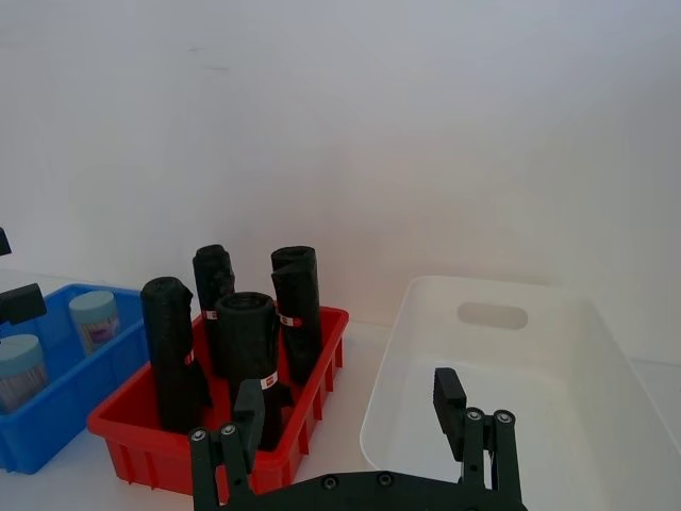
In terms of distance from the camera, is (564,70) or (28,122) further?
(28,122)

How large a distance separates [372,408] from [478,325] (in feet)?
0.770

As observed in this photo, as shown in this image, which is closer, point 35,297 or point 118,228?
point 35,297

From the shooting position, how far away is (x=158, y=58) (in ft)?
1.837

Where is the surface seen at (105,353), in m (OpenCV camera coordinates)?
(-0.247, 0.104, 0.440)

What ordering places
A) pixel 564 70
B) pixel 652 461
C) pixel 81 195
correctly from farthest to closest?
pixel 81 195 > pixel 564 70 > pixel 652 461

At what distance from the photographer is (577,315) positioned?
1.445 feet

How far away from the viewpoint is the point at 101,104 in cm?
60.8

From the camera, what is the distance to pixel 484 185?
0.501 metres

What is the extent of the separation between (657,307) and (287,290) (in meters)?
0.437

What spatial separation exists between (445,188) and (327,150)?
0.518 feet

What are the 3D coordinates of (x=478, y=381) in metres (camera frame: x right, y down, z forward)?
(0.160, 0.144, 0.479)

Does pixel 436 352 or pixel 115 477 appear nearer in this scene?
pixel 115 477

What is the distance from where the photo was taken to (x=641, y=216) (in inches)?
18.28

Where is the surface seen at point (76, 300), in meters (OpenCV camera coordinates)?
(-0.323, 0.055, 0.511)

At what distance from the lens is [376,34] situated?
18.76 inches

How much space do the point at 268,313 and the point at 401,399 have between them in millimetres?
200

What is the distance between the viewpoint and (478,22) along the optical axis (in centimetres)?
44.4

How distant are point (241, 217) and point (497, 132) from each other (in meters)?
0.363

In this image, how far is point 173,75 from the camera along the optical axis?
563 millimetres

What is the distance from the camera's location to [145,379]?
40.2cm

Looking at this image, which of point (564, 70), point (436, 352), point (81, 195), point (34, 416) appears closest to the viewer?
point (34, 416)

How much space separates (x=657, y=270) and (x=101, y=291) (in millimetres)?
675
